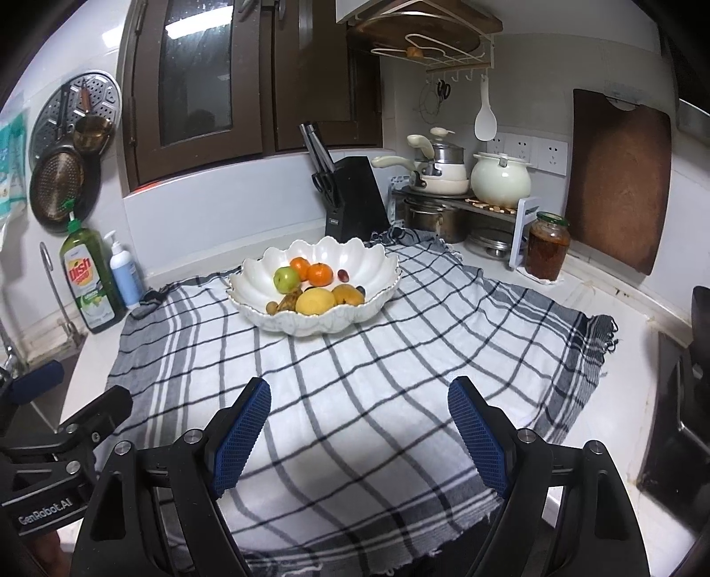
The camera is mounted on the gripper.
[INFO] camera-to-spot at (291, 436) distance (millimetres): 251
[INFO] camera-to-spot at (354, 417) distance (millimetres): 272
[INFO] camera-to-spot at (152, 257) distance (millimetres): 517
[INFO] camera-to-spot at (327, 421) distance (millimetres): 268
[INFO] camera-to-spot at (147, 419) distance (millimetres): 246
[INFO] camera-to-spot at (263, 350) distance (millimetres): 368
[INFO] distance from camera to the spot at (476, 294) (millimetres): 465
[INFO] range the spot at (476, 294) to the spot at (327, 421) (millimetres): 344
